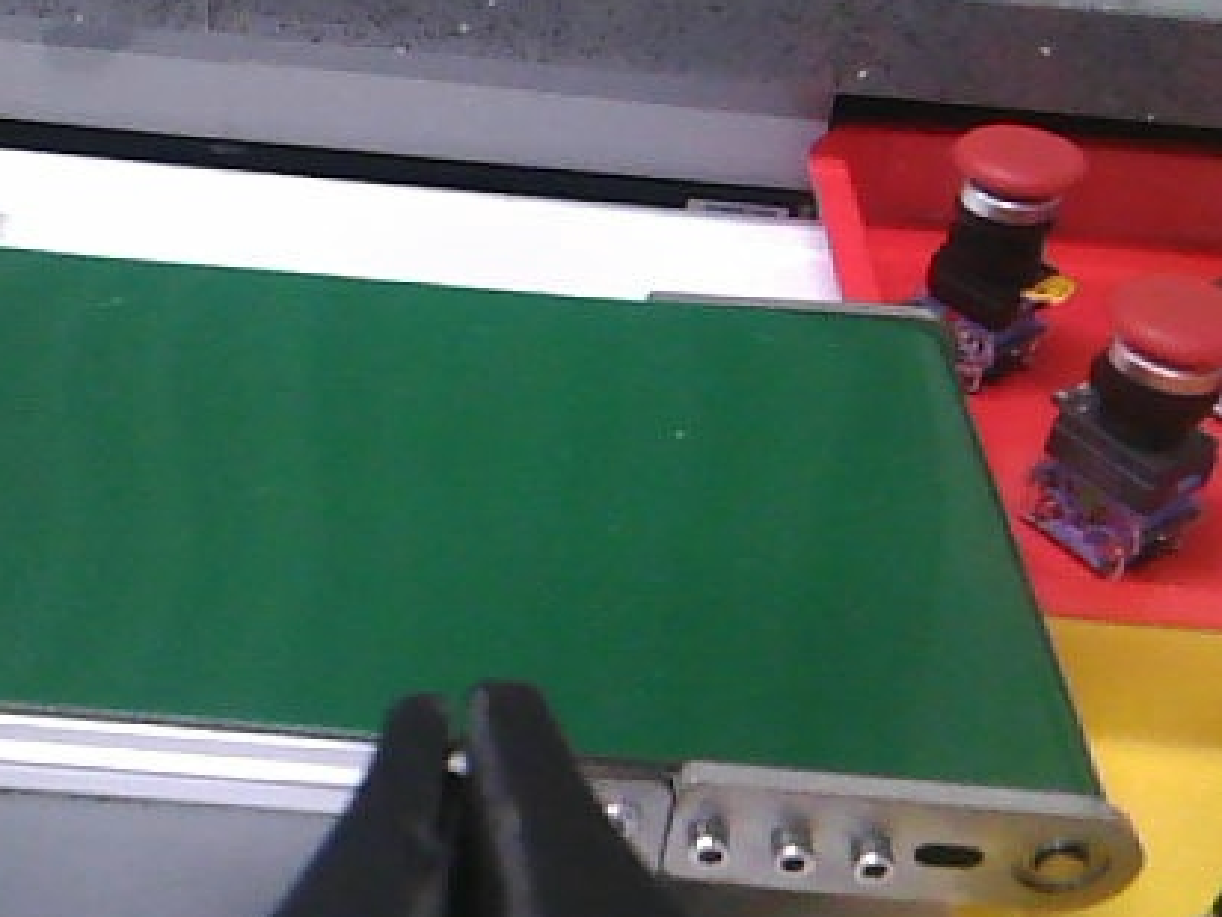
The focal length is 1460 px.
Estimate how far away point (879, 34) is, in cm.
48.9
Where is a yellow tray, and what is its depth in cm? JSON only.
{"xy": [1208, 722], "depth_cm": 34.7}
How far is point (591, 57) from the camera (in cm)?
50.5
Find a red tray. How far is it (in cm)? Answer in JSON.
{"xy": [1155, 209], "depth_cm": 52.4}
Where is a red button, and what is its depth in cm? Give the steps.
Position in the image: (1009, 158)
Edges: (956, 163), (1084, 163)
Size in pixels = 1084 − 956 = 128 px
Physical size ≈ 3.6 cm
Depth = focal length × physical size ÷ size in pixels = 1460 × 3.6 ÷ 128 = 41.1 cm
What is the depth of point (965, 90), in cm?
49.7
